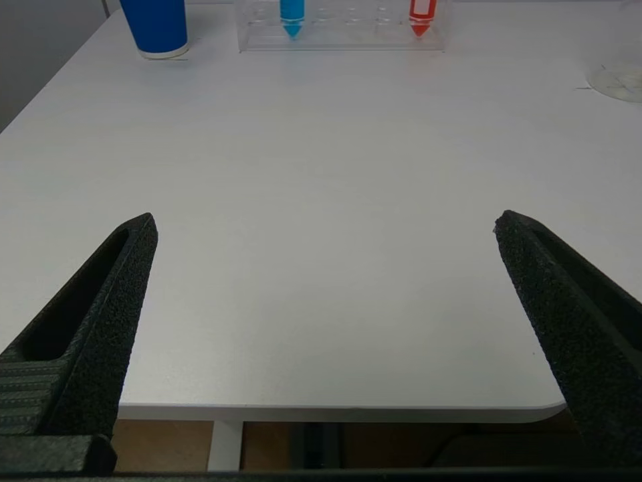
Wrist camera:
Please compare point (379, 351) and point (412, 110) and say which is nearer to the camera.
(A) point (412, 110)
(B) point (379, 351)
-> (B) point (379, 351)
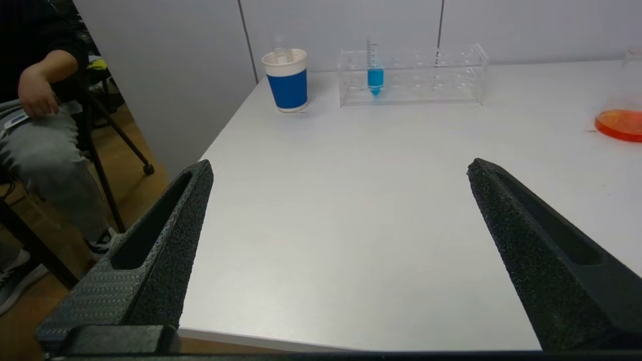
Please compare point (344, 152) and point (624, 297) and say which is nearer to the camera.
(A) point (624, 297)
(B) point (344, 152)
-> (A) point (624, 297)
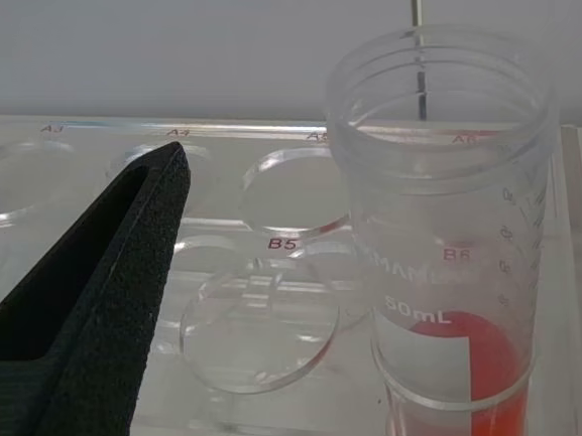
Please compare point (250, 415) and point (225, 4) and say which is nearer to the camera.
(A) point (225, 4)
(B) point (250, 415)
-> (B) point (250, 415)
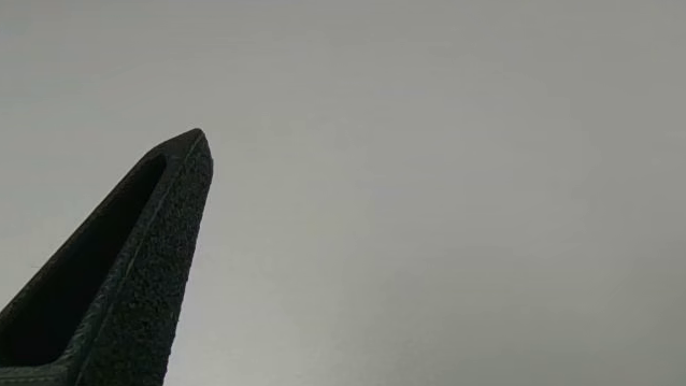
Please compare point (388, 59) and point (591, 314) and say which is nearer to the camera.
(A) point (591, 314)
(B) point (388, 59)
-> (A) point (591, 314)
